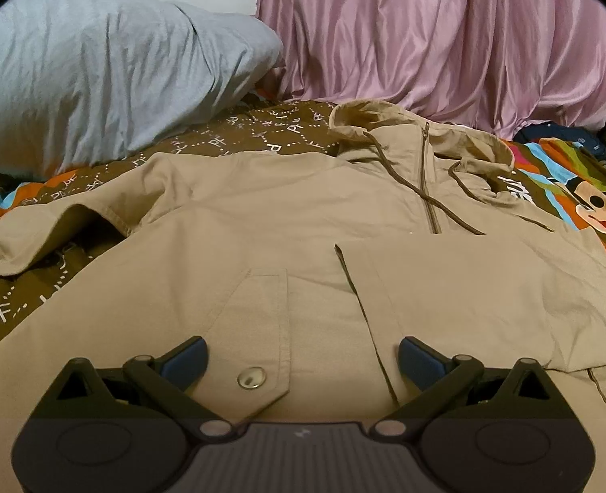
> Checking: how far is point (181, 356) from my camera right now?
About 0.11m
> Which is the closer of the two, point (202, 322) or point (171, 397)?
Point (171, 397)
> What's the z-distance of point (142, 393) from the camera?
About 0.07m
